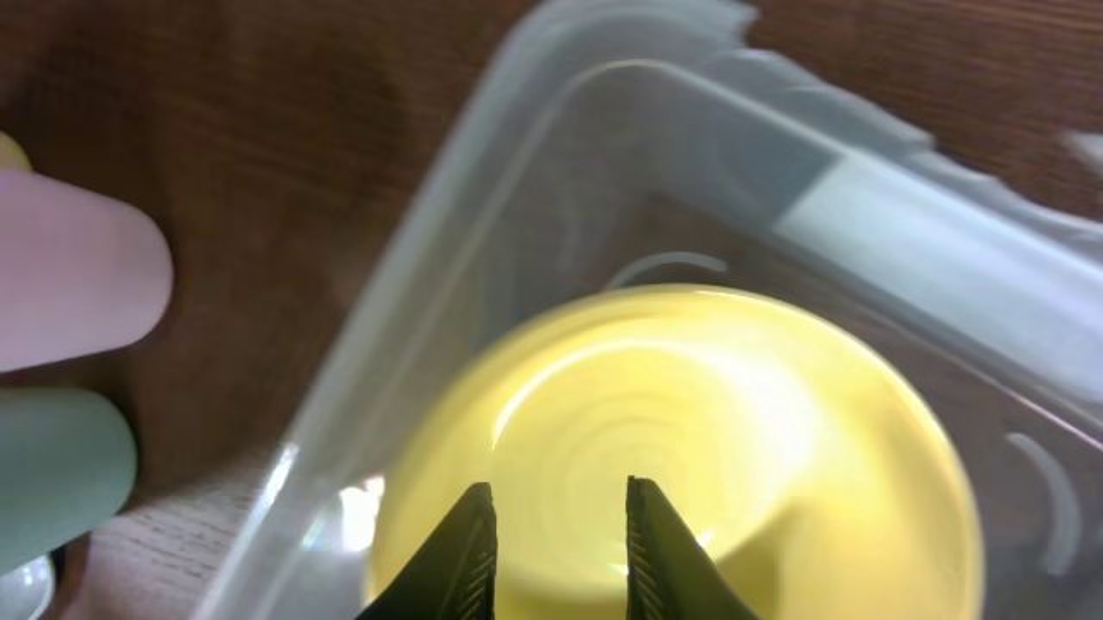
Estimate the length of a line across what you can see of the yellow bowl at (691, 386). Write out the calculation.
Actual span: about 12.1 cm
Edges: (404, 452), (952, 452)
Span in pixels = 952 - 404 = 548 px
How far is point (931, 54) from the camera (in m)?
0.158
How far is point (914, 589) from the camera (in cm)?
12.2
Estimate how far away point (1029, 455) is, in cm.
15.3
